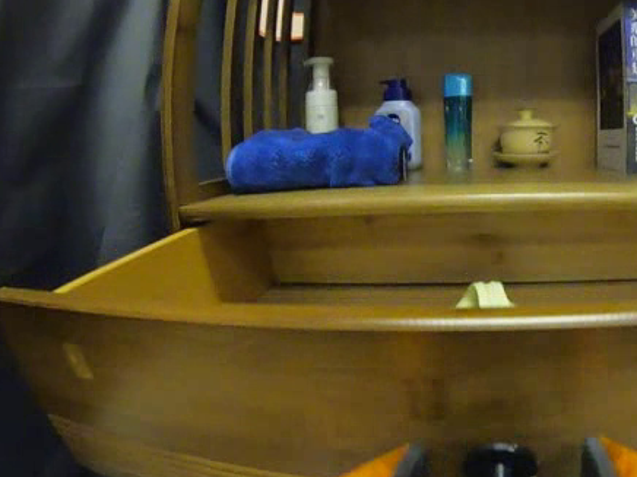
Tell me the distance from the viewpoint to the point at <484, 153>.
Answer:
674 mm
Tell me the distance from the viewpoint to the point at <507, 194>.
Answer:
333 mm
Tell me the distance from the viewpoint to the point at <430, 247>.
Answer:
483 mm
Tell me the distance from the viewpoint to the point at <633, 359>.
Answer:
126 mm
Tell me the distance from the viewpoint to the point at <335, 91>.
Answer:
723 mm
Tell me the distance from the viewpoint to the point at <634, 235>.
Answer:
406 mm
